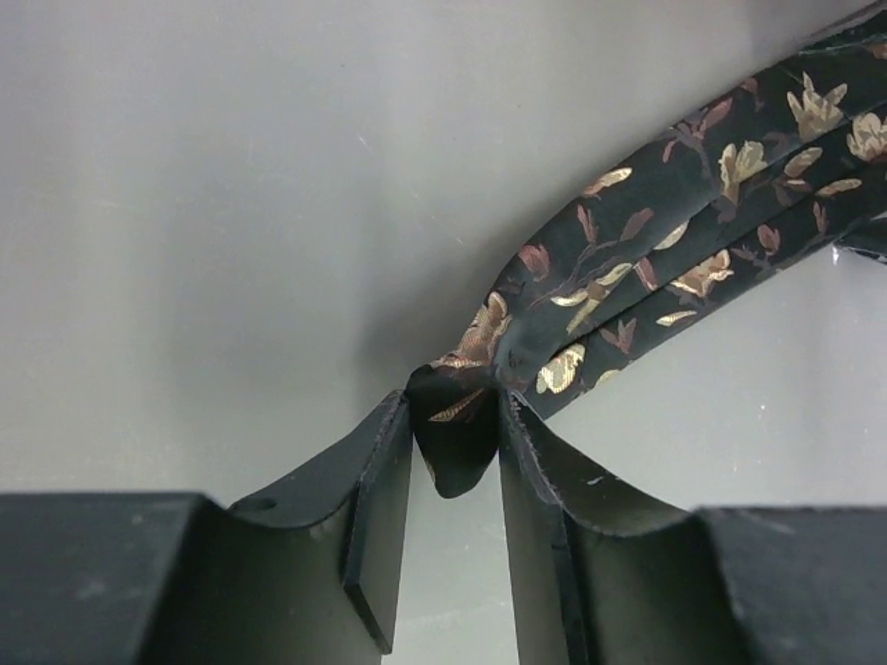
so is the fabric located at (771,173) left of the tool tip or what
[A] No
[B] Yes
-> [A] No
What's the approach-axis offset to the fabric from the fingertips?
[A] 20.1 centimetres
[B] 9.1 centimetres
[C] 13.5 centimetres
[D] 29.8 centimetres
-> [B] 9.1 centimetres
